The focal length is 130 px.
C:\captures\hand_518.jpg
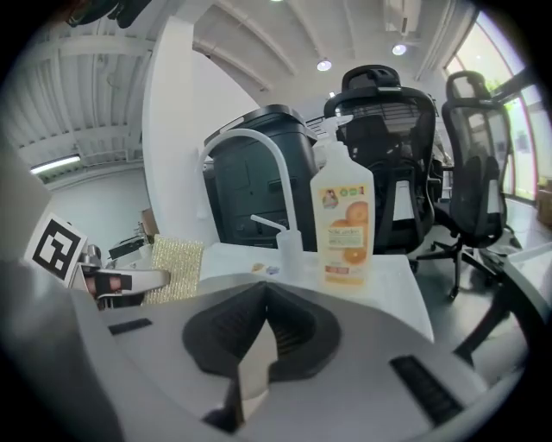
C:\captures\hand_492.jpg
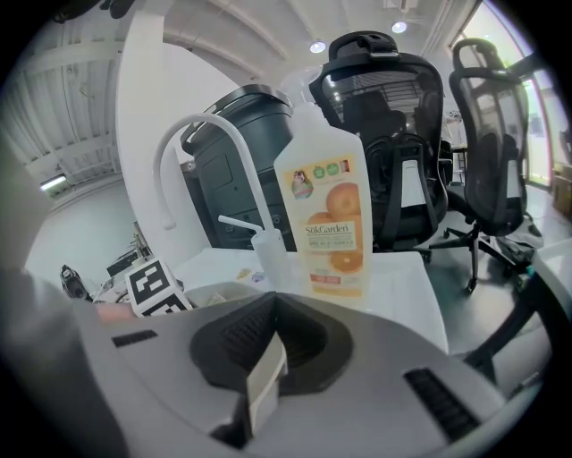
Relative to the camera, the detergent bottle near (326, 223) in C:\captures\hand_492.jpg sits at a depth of fourteen centimetres.
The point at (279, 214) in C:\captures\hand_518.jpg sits fifty-five centimetres from the camera.
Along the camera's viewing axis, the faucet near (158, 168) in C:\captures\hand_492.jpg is nineteen centimetres out.
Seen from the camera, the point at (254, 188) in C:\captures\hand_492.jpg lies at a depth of twenty centimetres.
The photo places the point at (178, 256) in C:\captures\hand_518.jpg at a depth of nineteen centimetres.
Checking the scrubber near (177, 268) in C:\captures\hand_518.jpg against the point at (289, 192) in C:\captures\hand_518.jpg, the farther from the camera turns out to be the point at (289, 192) in C:\captures\hand_518.jpg.
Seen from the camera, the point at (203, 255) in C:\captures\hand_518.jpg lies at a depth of fifty-four centimetres.
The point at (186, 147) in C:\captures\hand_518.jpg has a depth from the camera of fifty-two centimetres.
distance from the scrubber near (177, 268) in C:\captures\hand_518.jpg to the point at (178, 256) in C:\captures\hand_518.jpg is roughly two centimetres
